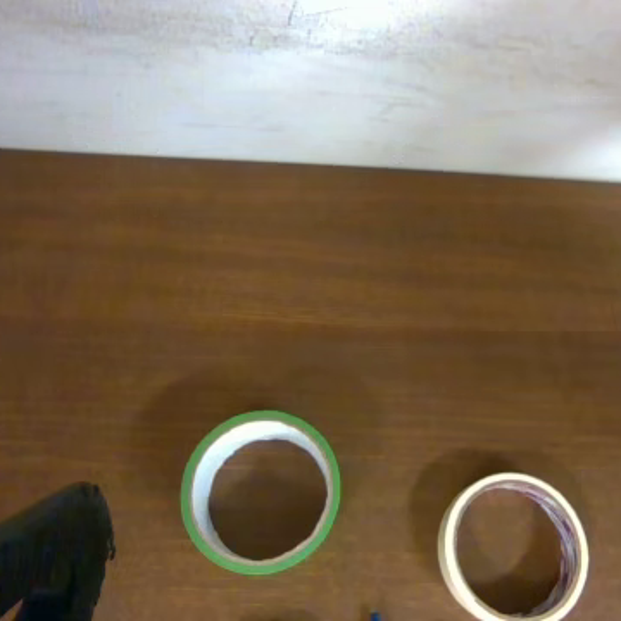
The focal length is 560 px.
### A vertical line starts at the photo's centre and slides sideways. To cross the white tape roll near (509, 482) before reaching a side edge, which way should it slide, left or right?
right

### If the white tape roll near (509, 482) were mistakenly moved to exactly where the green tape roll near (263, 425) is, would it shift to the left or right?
left

